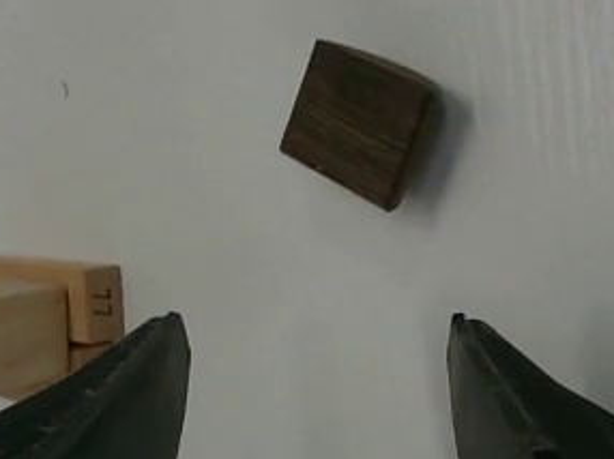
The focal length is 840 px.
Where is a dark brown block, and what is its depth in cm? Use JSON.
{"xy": [366, 108], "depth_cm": 19.2}
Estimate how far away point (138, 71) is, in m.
0.26
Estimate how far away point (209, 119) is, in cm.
24.7
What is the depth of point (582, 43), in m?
0.18
